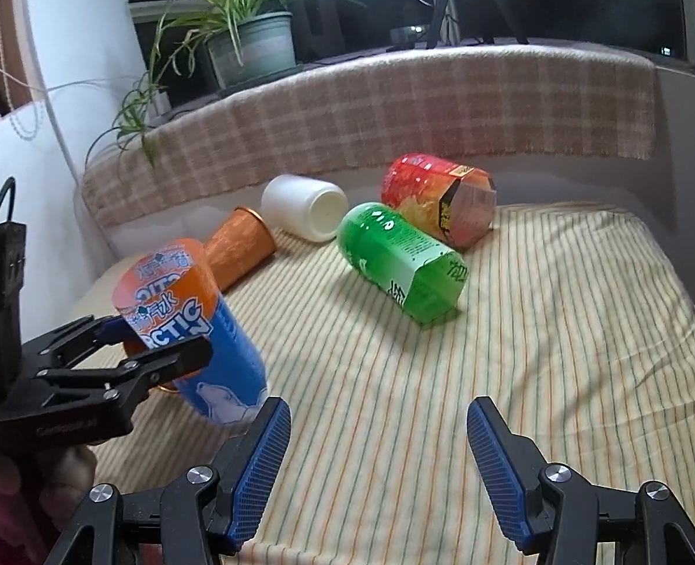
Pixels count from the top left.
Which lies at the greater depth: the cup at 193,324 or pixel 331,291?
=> That would be pixel 331,291.
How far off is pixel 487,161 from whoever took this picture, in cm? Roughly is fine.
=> 39 centimetres or so.
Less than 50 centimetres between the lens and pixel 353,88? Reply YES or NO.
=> YES
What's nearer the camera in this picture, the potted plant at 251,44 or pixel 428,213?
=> Looks like pixel 428,213.
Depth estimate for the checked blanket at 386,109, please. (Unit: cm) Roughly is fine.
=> Somewhere near 38 centimetres.
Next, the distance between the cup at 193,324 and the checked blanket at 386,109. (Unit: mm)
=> 321 millimetres or so.
